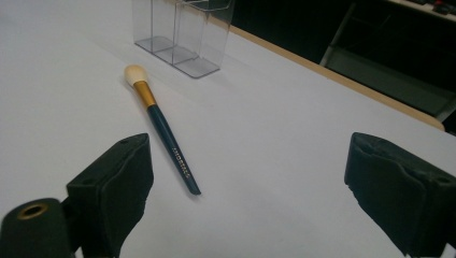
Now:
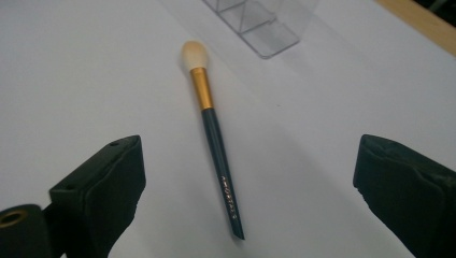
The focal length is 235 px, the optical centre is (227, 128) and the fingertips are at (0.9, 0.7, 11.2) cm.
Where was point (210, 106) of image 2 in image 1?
[154, 104]
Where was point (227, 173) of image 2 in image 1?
[176, 147]
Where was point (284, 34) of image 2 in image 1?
[207, 65]
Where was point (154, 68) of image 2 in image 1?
[98, 85]
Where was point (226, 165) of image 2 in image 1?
[175, 142]
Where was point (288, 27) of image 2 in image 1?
[209, 61]
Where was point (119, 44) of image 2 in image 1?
[62, 70]
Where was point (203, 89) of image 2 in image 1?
[147, 94]
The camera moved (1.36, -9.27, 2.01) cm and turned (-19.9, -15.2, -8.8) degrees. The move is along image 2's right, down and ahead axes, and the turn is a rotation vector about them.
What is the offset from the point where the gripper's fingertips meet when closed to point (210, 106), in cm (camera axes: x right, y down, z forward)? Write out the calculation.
Match in image 1: (154, 104)
Lens distortion: small
Corrected for the turn = (154, 104) rotated by (19.9, 15.2, 8.8) degrees = (226, 11)
Shift in y = 11 - 106 = -95 px
Pixels from centre = 11 - 128 = -117 px
Depth = (focal length * move down - pixels from centre * move ahead) / shift = (235 * (-9.27) - (-117) * 2.01) / (-95) = (-2178.45 - (-235.17)) / (-95) = -1943.28 / (-95) = 20.5 cm
Right of the camera = (x - centre x) * depth / focal length = (210 - 227) * 20.5 / 235 = -1.5 cm
Down from the camera = (y - centre y) * depth / focal length = (106 - 128) * 20.5 / 235 = -1.9 cm
From the fingertips = (right, down, depth) - fingertips = (-1.5, -1.9, 20.5) - (0.9, 0.7, 11.2) = (-2.4, -2.6, 9.3) cm
Between the fingers? no
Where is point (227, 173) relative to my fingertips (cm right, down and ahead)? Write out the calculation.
Match in image 1: (176, 147)
Lens distortion: small
Corrected for the turn = (176, 147) rotated by (19.9, 15.2, 8.8) degrees = (243, 61)
Shift in y = 61 - 173 = -112 px
Pixels from centre = 61 - 128 = -67 px
Depth = (focal length * move down - pixels from centre * move ahead) / shift = (235 * (-9.27) - (-67) * 2.01) / (-112) = (-2178.45 - (-134.67)) / (-112) = -2043.78 / (-112) = 18.2 cm
Right of the camera = (x - centre x) * depth / focal length = (227 - 227) * 18.2 / 235 = 0.0 cm
Down from the camera = (y - centre y) * depth / focal length = (173 - 128) * 18.2 / 235 = 3.5 cm
From the fingertips = (right, down, depth) - fingertips = (0.0, 3.5, 18.2) - (0.9, 0.7, 11.2) = (-0.9, 2.8, 7.0) cm
Between the fingers? no
